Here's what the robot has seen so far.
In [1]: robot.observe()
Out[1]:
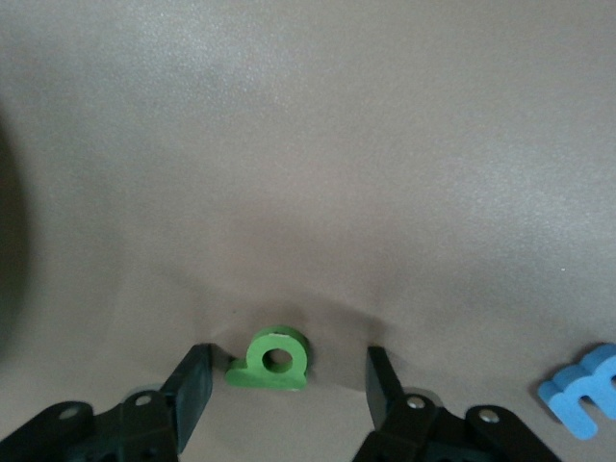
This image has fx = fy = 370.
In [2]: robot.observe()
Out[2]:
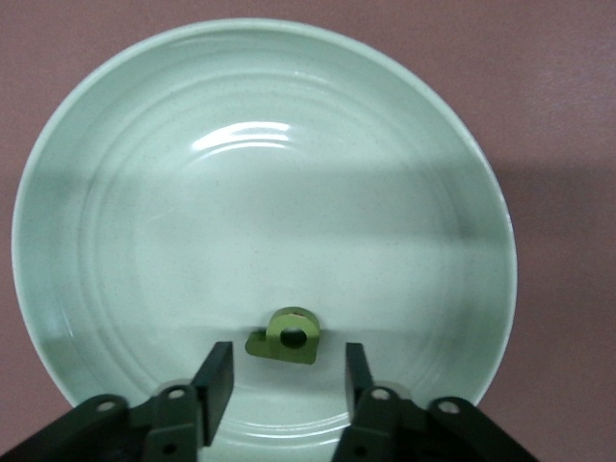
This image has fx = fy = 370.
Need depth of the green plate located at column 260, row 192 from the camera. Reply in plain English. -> It's about 6.2 inches away.
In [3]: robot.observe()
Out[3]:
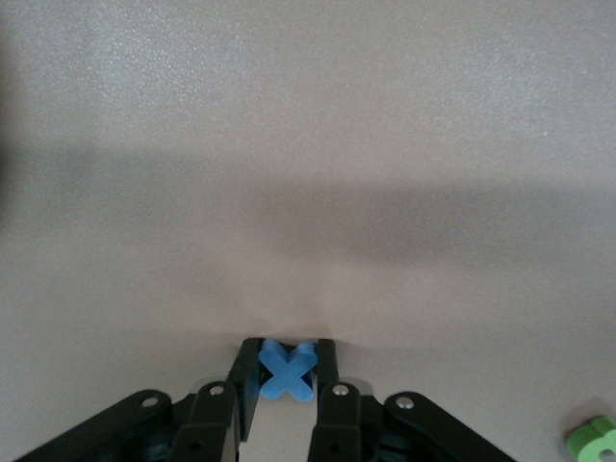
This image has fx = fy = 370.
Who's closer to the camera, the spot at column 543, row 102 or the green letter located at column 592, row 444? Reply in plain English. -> Pretty sure it's the spot at column 543, row 102.
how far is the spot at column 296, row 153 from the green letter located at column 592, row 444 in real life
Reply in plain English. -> Straight line: 6.8 inches.
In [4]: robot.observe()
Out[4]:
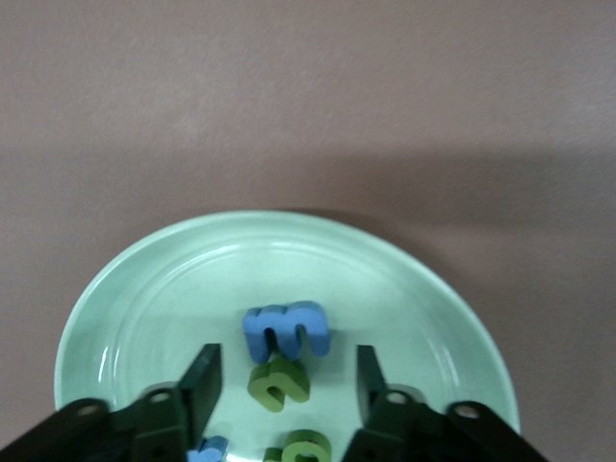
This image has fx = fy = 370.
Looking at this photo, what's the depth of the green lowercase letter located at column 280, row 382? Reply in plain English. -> Approximately 6.4 inches.
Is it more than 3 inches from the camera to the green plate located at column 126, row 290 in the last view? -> yes
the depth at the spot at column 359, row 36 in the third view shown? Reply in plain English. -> Estimated at 4.9 inches.
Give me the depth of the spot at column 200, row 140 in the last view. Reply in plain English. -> 6.3 inches.
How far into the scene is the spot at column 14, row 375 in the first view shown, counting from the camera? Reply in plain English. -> It's about 6.3 inches away.
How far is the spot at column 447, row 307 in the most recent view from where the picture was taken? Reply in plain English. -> Depth: 5.5 inches.
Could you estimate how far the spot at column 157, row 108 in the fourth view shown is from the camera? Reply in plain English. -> It's about 6.2 inches away.
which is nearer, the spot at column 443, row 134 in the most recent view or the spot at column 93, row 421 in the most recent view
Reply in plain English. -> The spot at column 93, row 421 in the most recent view is closer to the camera.
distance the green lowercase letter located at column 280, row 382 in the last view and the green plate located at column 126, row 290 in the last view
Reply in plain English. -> Around 3.1 inches.
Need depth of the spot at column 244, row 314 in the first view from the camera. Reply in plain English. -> Its depth is about 5.8 inches.
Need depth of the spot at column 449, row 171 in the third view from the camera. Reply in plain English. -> Roughly 5.3 inches from the viewpoint.
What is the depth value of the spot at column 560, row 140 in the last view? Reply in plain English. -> Roughly 5.6 inches from the viewpoint.
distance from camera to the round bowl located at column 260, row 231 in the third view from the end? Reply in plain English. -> The camera is 6.4 inches from the round bowl located at column 260, row 231 in the third view from the end.
